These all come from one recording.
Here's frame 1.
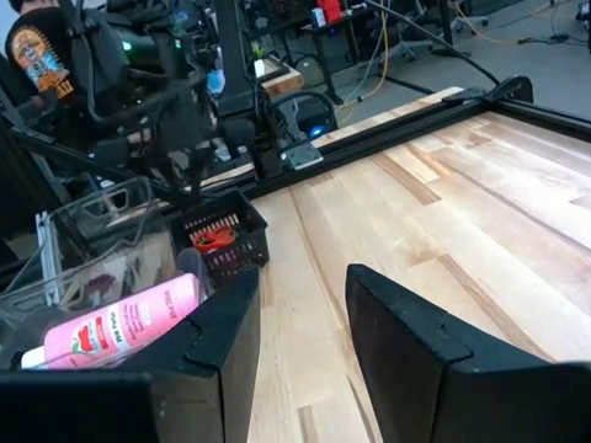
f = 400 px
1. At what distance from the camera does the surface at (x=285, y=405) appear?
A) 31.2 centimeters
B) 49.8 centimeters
A) 31.2 centimeters
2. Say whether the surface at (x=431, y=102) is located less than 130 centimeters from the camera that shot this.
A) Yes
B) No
A) Yes
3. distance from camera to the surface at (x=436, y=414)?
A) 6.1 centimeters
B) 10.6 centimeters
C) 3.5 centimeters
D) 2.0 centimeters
A) 6.1 centimeters
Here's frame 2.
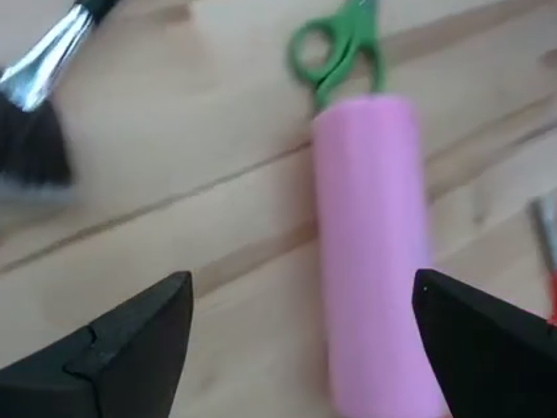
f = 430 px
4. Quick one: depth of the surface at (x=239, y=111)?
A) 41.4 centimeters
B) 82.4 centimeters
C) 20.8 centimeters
C) 20.8 centimeters
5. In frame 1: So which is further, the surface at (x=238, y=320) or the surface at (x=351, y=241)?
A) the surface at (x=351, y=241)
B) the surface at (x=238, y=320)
A) the surface at (x=351, y=241)
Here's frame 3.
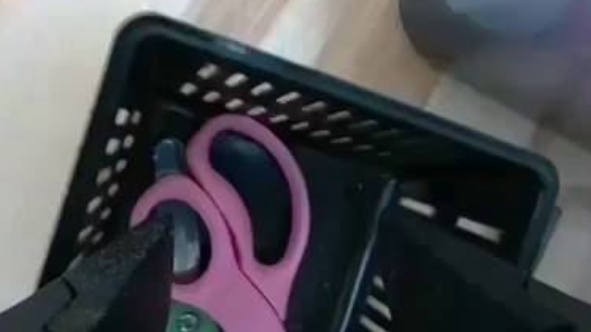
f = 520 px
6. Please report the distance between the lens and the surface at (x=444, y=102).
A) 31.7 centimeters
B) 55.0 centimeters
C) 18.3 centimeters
C) 18.3 centimeters
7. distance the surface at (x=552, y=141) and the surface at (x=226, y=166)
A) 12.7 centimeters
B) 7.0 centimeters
A) 12.7 centimeters
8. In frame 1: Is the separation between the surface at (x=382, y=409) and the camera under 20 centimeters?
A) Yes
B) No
A) Yes
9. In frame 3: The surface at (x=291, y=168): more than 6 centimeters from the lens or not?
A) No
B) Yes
B) Yes
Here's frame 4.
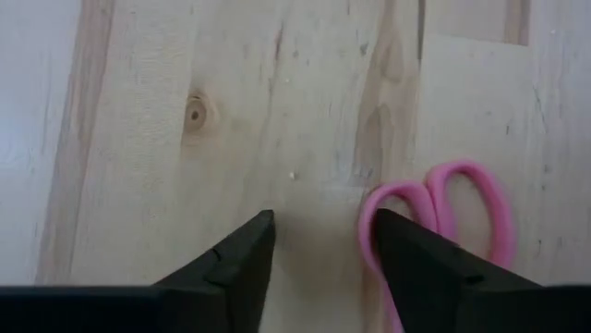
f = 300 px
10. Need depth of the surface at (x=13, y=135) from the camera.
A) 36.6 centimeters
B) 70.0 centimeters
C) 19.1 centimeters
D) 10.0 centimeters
D) 10.0 centimeters
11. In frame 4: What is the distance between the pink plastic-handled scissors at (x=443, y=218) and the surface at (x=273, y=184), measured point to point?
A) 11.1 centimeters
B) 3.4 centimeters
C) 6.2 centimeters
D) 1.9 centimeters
C) 6.2 centimeters
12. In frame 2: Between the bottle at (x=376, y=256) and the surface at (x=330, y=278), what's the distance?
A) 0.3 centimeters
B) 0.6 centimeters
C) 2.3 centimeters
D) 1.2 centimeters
C) 2.3 centimeters
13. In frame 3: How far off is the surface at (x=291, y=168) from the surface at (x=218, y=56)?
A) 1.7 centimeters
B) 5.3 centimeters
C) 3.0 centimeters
B) 5.3 centimeters
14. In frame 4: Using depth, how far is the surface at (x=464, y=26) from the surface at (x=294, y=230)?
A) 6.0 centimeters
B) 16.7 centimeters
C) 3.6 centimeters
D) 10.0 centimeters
D) 10.0 centimeters
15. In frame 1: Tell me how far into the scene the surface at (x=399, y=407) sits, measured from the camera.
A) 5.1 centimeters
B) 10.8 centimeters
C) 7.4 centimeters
C) 7.4 centimeters
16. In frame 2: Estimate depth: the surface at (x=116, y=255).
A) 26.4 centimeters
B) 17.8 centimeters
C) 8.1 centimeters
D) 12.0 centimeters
B) 17.8 centimeters
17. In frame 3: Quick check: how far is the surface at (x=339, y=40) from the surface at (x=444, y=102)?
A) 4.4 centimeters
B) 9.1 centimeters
A) 4.4 centimeters
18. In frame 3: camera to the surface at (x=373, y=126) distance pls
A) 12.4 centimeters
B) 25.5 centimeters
A) 12.4 centimeters
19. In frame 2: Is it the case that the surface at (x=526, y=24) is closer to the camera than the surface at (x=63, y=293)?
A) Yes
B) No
B) No
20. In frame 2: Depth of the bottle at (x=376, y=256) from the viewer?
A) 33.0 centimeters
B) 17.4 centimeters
B) 17.4 centimeters
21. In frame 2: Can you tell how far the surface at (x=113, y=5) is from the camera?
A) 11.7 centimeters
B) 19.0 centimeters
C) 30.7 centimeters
B) 19.0 centimeters
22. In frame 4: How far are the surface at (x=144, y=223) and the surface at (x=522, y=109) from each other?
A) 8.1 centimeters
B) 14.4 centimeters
B) 14.4 centimeters
